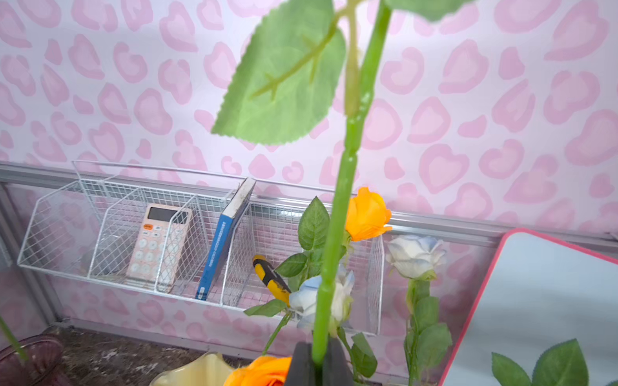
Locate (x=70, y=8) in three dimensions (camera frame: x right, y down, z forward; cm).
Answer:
(-38.8, -28.0, 44.8)

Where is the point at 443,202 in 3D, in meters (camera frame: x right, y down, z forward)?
(0.229, 0.017, 0.446)

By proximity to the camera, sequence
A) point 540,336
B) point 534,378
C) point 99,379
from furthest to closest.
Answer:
1. point 99,379
2. point 540,336
3. point 534,378

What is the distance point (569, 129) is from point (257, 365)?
0.49 m

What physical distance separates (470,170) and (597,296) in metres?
0.22

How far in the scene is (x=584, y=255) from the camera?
1.114ft

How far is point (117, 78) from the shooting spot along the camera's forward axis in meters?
0.48

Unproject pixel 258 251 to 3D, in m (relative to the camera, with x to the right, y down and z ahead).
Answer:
(-0.102, 0.112, 0.534)

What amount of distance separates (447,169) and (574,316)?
0.822ft

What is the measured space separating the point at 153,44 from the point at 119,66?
82 millimetres

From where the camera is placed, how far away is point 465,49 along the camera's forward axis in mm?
369

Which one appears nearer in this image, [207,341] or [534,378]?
[534,378]

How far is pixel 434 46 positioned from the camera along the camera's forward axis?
37.5cm

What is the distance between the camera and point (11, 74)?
509mm

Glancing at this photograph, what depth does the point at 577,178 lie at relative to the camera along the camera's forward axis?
39.4 cm

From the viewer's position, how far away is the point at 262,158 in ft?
1.57

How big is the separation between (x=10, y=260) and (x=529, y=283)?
37.23 inches

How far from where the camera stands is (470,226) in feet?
1.37

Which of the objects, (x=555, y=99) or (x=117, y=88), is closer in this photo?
(x=555, y=99)

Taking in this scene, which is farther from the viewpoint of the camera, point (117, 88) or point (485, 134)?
point (117, 88)

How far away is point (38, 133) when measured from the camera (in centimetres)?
54.9

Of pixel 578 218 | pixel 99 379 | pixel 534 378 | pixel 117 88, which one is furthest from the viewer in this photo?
pixel 99 379

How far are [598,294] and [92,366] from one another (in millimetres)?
939
